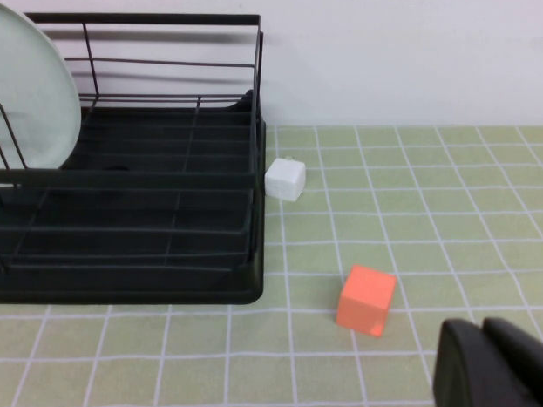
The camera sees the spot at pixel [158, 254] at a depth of 46.3 centimeters.
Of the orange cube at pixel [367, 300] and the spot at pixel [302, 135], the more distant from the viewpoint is the spot at pixel [302, 135].
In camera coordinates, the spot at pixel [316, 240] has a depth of 52.2 centimeters.
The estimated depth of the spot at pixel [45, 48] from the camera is 49.0 centimeters.
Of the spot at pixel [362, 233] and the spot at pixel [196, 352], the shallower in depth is the spot at pixel [196, 352].
